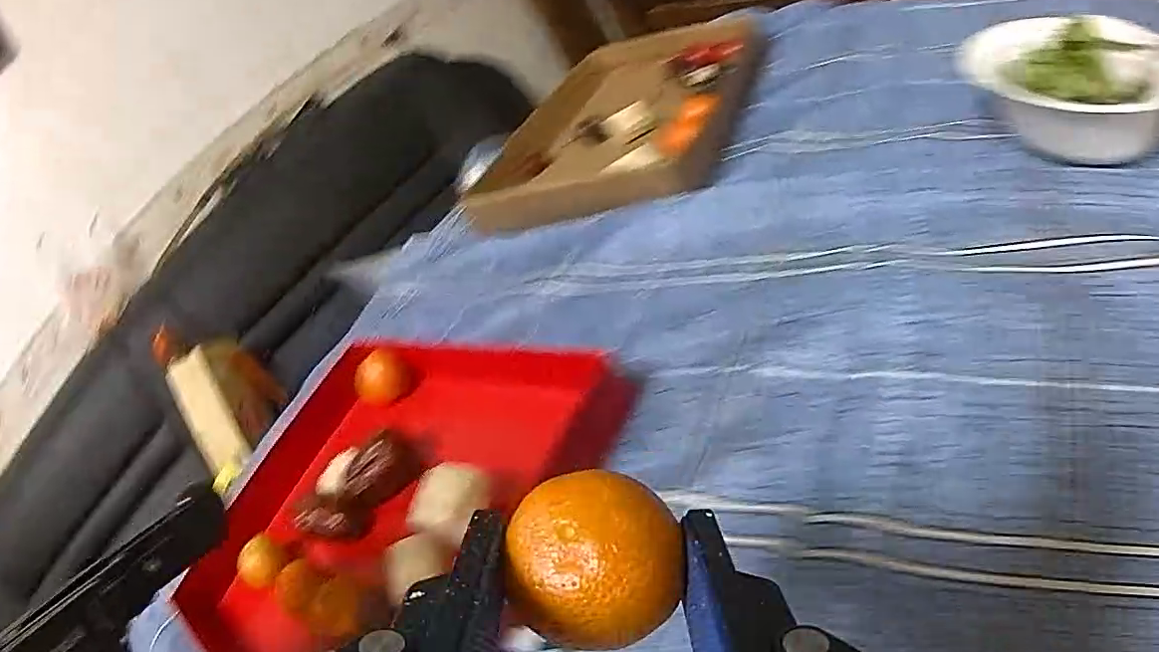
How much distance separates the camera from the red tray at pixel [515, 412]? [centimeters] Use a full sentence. The z-distance from the camera to the red tray at pixel [515, 412] is 32.9 cm.
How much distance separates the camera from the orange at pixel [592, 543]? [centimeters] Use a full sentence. The z-distance from the camera to the orange at pixel [592, 543] is 9.8 cm.
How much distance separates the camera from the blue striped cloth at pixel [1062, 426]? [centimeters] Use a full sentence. The z-distance from the camera to the blue striped cloth at pixel [1062, 426] is 17.8 cm.
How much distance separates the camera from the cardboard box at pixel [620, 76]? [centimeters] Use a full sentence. The z-distance from the camera to the cardboard box at pixel [620, 76] is 62.3 cm.
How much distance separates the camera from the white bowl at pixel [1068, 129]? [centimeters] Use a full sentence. The z-distance from the camera to the white bowl at pixel [1068, 129] is 23.1 cm.
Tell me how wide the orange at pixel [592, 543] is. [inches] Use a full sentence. Edge to edge, the orange at pixel [592, 543] spans 1.2 in.
